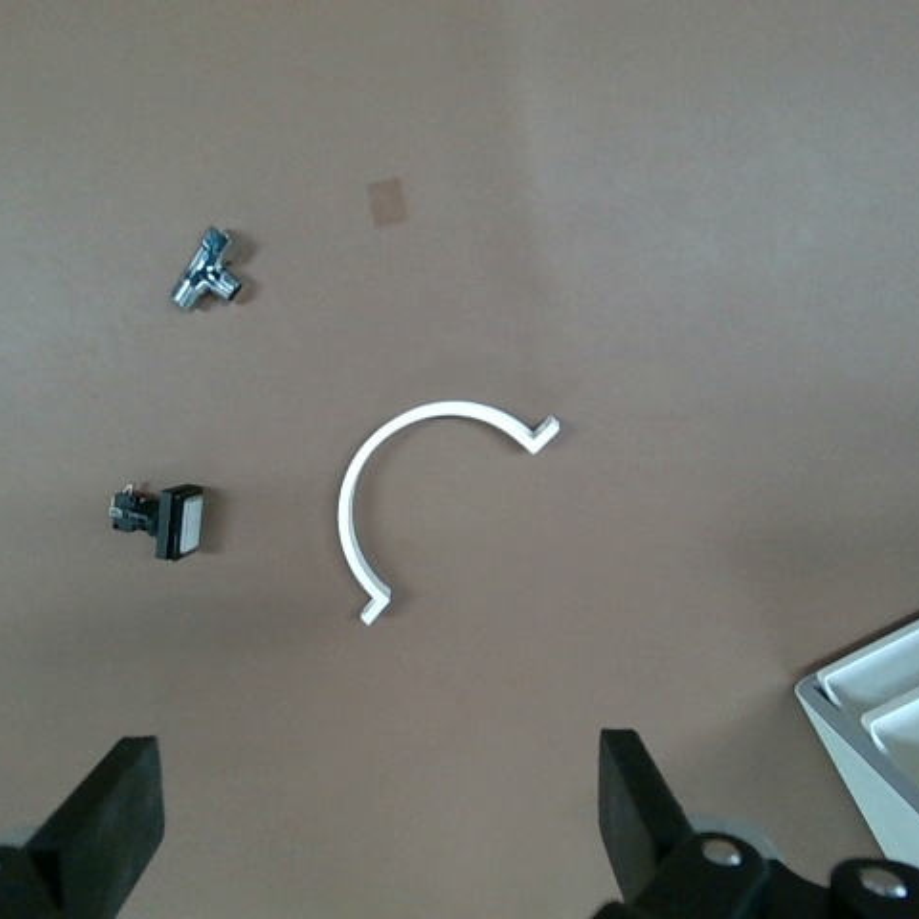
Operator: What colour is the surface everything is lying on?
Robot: The surface is a brownish beige.
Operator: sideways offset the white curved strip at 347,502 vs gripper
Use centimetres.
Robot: left by 4.9
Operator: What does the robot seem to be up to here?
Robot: Probably picking up small parts
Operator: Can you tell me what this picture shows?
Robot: A gripper's two dark jaws reach in over a plain surface holding a shiny metal T-shaped fitting, a small black part with a pale face and a white curved strip, with part of a pale container at the right edge.
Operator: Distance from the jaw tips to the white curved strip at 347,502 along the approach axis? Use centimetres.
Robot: 35.8
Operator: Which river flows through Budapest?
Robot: The Danube
